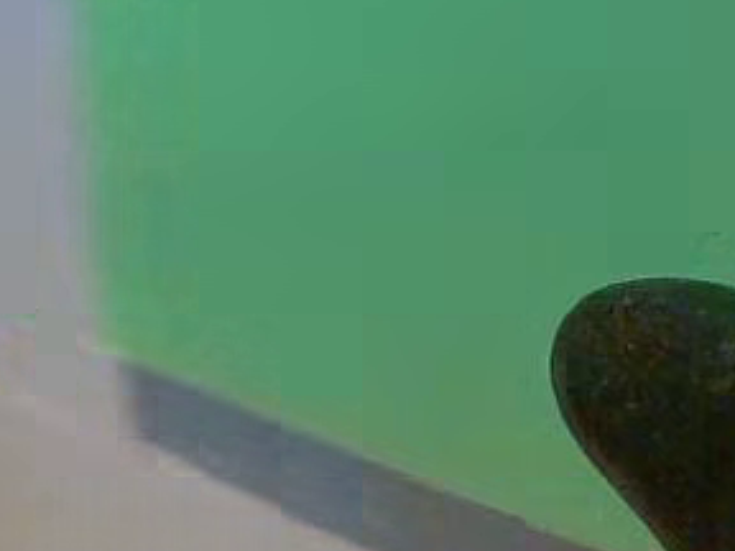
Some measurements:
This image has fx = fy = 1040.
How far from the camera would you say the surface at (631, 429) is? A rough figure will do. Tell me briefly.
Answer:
Looks like 4 inches.
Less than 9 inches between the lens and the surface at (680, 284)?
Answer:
Yes
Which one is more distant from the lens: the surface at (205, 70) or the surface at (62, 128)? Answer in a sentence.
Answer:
The surface at (62, 128) is deeper.
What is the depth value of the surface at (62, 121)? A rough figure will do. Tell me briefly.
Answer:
13 inches.
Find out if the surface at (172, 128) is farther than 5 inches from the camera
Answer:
Yes
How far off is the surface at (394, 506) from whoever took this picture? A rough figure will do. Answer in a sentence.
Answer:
Its depth is about 14 inches.
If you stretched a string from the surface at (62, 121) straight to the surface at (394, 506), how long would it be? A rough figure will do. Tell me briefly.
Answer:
Around 7 inches, point to point.
